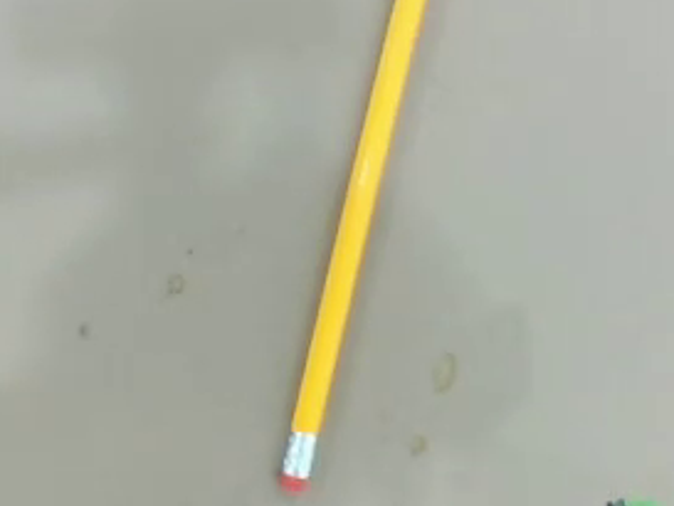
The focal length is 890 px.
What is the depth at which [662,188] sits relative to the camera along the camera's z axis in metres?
0.250

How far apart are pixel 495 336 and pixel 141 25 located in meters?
0.125

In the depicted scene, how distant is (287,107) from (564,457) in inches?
5.13

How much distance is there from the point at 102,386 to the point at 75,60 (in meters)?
0.082

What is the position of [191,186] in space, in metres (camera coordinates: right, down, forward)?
(-0.036, -0.017, 0.219)

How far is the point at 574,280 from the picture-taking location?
0.248 meters

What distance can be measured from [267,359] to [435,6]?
101mm

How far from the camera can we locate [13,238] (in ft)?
0.690

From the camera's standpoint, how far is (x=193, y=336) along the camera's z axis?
22.5cm

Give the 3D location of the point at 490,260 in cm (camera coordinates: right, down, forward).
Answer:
(4.1, 0.2, 24.1)

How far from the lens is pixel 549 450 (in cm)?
25.5

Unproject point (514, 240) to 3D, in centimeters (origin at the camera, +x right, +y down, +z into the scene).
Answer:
(4.8, -0.4, 24.2)

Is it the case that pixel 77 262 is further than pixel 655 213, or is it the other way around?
pixel 655 213

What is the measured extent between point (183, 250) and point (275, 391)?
0.145ft

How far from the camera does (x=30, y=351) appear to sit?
0.705 ft

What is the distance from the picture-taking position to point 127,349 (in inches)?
8.71

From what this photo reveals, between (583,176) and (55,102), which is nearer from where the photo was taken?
(55,102)

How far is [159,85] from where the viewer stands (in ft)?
0.701

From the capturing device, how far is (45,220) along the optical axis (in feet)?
0.695

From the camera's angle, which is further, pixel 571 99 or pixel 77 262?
pixel 571 99

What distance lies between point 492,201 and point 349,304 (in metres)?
0.048
